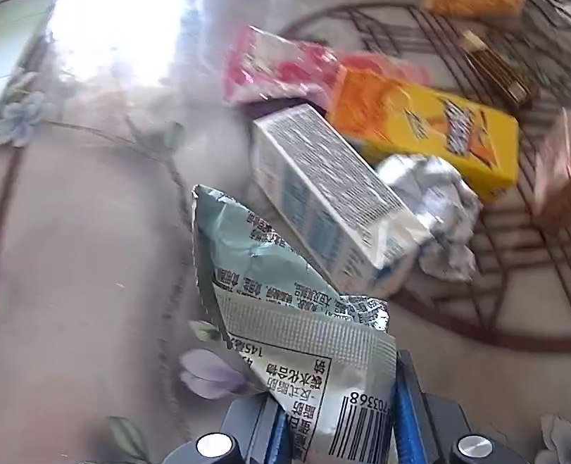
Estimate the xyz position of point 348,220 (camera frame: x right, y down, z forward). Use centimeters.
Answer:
(3.0, -0.5, 20.6)

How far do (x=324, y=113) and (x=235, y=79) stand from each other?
7.5cm

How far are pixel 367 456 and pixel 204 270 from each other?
59mm

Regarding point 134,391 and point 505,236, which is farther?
point 505,236

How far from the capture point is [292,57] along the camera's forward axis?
1.077ft

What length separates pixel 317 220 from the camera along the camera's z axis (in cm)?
22.5

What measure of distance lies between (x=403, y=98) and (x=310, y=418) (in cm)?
24.3

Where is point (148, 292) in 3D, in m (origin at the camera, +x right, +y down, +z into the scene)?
(-0.079, 0.033, 0.238)

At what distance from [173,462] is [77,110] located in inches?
12.74

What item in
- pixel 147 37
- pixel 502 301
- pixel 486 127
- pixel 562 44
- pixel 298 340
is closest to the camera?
pixel 298 340

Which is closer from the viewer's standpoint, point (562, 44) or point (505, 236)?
point (505, 236)

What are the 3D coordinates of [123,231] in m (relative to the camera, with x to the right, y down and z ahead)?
(-0.102, -0.001, 0.259)

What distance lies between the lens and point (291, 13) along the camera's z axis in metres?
0.42

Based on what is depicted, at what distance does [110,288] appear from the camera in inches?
9.35

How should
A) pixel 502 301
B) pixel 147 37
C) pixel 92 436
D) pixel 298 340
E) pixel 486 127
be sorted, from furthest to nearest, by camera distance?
pixel 147 37
pixel 486 127
pixel 502 301
pixel 92 436
pixel 298 340

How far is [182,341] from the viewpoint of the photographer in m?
0.22

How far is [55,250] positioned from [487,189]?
28.9 centimetres

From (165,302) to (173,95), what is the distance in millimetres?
180

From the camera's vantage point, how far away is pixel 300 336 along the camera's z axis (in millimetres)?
98

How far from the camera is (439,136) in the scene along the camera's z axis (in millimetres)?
267

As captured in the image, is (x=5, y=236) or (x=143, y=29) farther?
(x=143, y=29)

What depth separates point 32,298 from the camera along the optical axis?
230mm

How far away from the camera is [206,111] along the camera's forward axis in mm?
323
